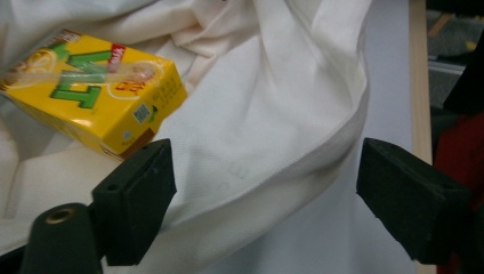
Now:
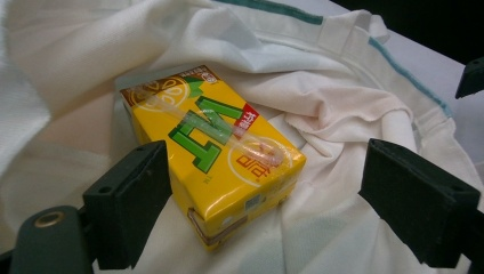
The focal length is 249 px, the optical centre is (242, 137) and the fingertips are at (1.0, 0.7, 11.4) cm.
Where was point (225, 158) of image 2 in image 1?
[106, 91]
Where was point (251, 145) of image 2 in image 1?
[125, 72]
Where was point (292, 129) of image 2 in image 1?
[183, 49]
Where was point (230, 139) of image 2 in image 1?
[105, 77]
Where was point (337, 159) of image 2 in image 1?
[222, 54]
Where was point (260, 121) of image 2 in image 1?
[130, 52]
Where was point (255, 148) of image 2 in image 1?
[129, 73]
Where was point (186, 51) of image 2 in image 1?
[28, 22]
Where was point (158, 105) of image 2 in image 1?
[31, 79]
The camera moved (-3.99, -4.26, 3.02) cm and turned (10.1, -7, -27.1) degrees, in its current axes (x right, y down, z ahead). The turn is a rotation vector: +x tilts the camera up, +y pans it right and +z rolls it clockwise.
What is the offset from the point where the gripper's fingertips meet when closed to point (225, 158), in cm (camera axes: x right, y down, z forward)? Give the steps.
In image 1: (106, 91)
Lens distortion: small
Without the rotation = (106, 91) rotated by (-10.1, 7, 27.1) degrees = (169, 90)
Disparity in y = 90 - 158 = -68 px
Pixels from centre = 90 - 137 = -47 px
Depth = (focal length * move down - pixels from centre * move ahead) / disparity = (249 * (-4.26) - (-47) * 3.02) / (-68) = (-1060.74 - (-141.94)) / (-68) = -918.8 / (-68) = 13.5 cm
Right of the camera = (x - centre x) * depth / focal length = (225 - 242) * 13.5 / 249 = -0.9 cm
Down from the camera = (y - centre y) * depth / focal length = (158 - 137) * 13.5 / 249 = 1.1 cm
Offset = (right, down, depth) - fingertips = (-0.9, 1.1, 13.5) - (1.0, 0.7, 11.4) = (-1.9, 0.4, 2.1) cm
Would closing now pinch that exact spot? no
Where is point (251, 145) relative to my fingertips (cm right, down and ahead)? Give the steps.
In image 1: (125, 72)
Lens distortion: small
Without the rotation = (125, 72) rotated by (-10.1, 7, 27.1) degrees = (192, 82)
Disparity in y = 82 - 145 = -63 px
Pixels from centre = 82 - 137 = -55 px
Depth = (focal length * move down - pixels from centre * move ahead) / disparity = (249 * (-4.26) - (-55) * 3.02) / (-63) = (-1060.74 - (-166.1)) / (-63) = -894.64 / (-63) = 14.2 cm
Right of the camera = (x - centre x) * depth / focal length = (251 - 242) * 14.2 / 249 = 0.5 cm
Down from the camera = (y - centre y) * depth / focal length = (145 - 137) * 14.2 / 249 = 0.5 cm
Offset = (right, down, depth) - fingertips = (0.5, 0.5, 14.2) - (1.0, 0.7, 11.4) = (-0.5, -0.2, 2.8) cm
Would closing now pinch that exact spot? no
